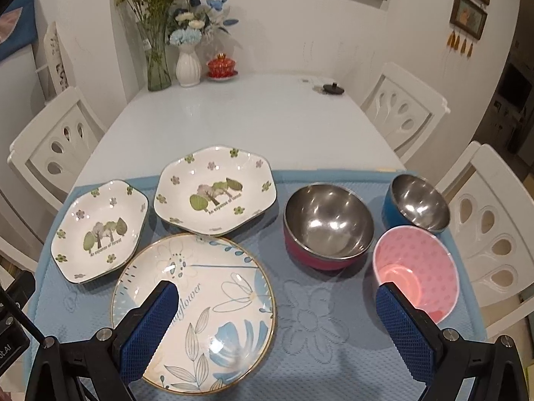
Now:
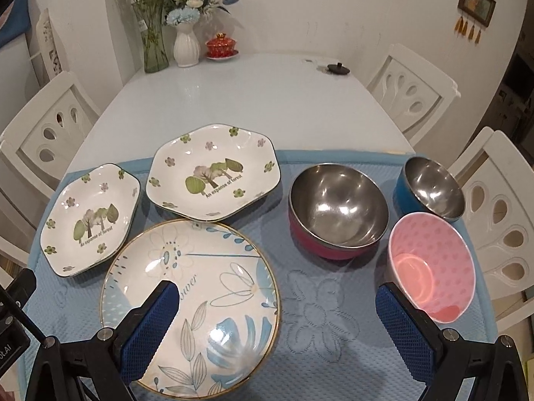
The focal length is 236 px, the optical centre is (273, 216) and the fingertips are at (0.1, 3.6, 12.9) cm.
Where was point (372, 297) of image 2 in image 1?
[361, 304]
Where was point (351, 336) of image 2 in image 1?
[341, 340]
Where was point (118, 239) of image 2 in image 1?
[127, 250]
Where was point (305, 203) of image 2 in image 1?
[298, 220]
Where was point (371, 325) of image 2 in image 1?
[360, 329]
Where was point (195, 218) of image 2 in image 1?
[199, 232]
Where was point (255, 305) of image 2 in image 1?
[253, 310]
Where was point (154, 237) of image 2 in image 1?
[162, 249]
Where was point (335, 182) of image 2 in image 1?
[326, 201]
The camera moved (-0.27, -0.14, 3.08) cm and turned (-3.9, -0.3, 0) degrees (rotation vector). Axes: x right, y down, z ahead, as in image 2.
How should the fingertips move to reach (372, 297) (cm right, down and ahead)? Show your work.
In image 1: (361, 304)
Lens distortion: too large to triangulate
Depth ≈ 25.2 cm
Right of the camera ≈ 11.8 cm
Down from the camera ≈ 9.6 cm
From the fingertips = (right, down, depth) - fingertips = (11.8, 9.6, 25.2) - (0.1, 3.6, 12.9) = (11.7, 6.0, 12.3) cm
If I closed now, would that point be between the fingertips? no
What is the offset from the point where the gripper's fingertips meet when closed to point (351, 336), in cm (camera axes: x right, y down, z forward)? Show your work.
In image 1: (341, 340)
Lens distortion: noticeable, but triangulation still works here
Corrected for the turn = (341, 340) rotated by (3.9, 0.3, 0) degrees = (340, 320)
Shift in y = 320 - 336 = -16 px
Pixels from centre = 320 - 216 = 104 px
Depth = (focal length · move down - pixels from centre · move ahead) / shift = (236 · (-0.14) - 104 · 3.08) / (-16) = (-33.04 - 320.32) / (-16) = -353.36 / (-16) = 22.1 cm
Right of the camera ≈ 8.3 cm
Down from the camera ≈ 13.0 cm
From the fingertips = (right, down, depth) - fingertips = (8.3, 13.0, 22.1) - (0.1, 3.6, 12.9) = (8.2, 9.4, 9.2) cm
If I closed now, would that point be between the fingertips? no
